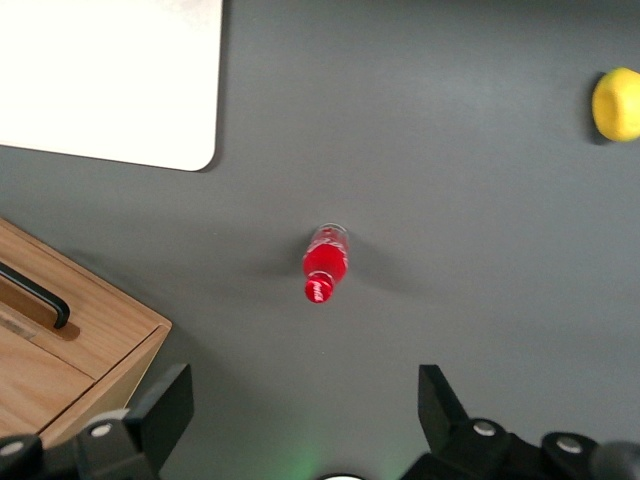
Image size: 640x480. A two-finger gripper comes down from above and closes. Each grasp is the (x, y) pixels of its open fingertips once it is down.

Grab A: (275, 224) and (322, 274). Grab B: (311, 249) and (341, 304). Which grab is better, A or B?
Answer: B

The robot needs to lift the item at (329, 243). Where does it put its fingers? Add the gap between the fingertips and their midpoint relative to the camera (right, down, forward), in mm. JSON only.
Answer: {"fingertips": [[303, 250], [346, 301]], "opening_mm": 72, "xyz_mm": [1, 38, 406]}

